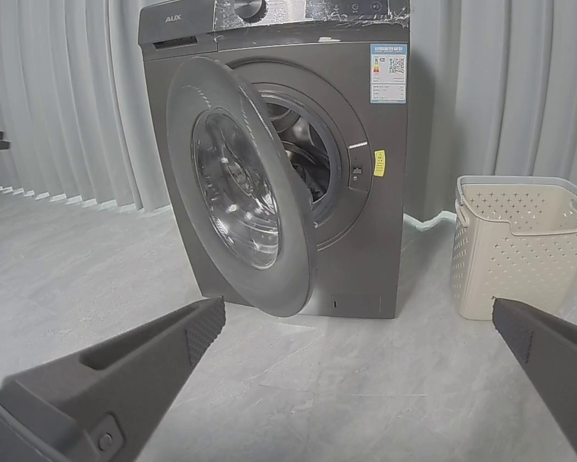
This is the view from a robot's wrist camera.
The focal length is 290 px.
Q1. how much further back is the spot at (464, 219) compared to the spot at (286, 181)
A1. 11.7 in

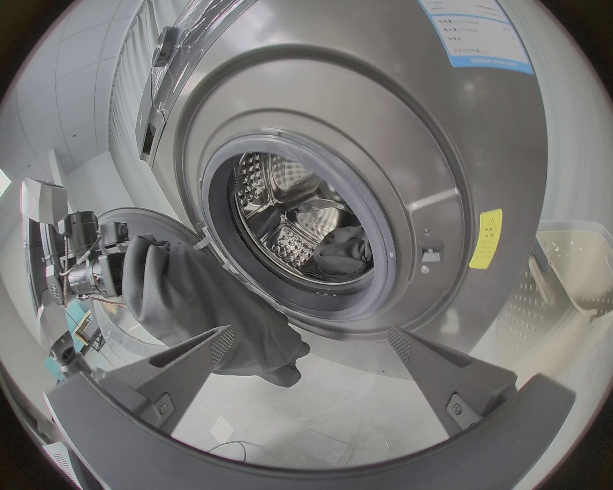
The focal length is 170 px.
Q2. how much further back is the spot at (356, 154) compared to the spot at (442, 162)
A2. 1.2 in

